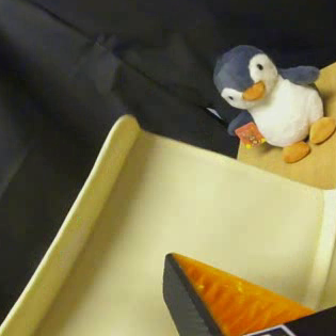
Prompt: Along the viewing direction, how far away is the plush penguin at (270, 100)? (in inches)
Response: 21.0 inches.

Prompt: Report the point-to-point distance between the surface at (248, 313) and the plush penguin at (270, 100). (in inches)
Response: 18.8 inches.

Prompt: How far do you reckon the surface at (50, 53) is from the surface at (250, 139)? (in inches)
Response: 22.5 inches.

